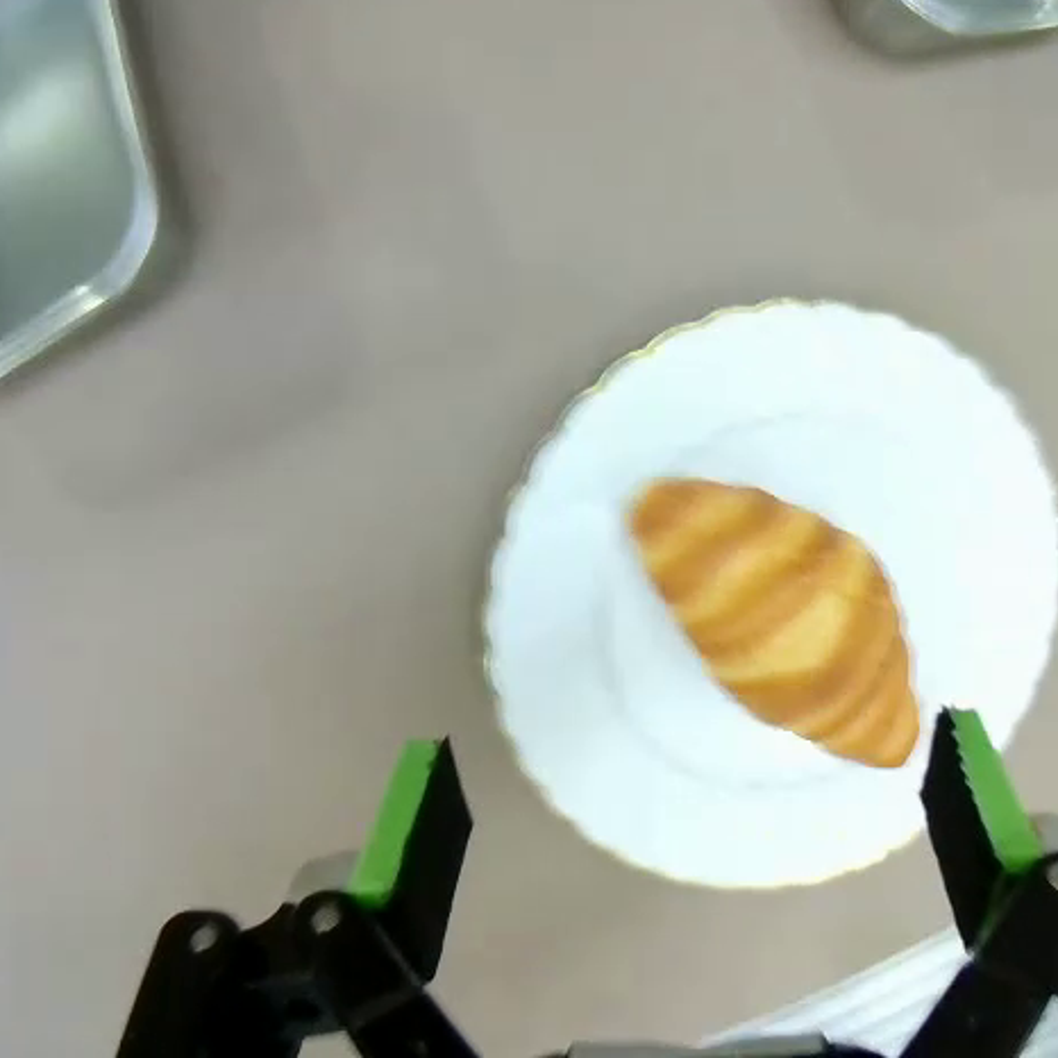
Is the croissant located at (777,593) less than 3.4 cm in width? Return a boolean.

false

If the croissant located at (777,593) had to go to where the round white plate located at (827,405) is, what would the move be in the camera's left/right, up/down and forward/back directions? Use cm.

2.2 cm right, 6.4 cm up, 2.2 cm forward

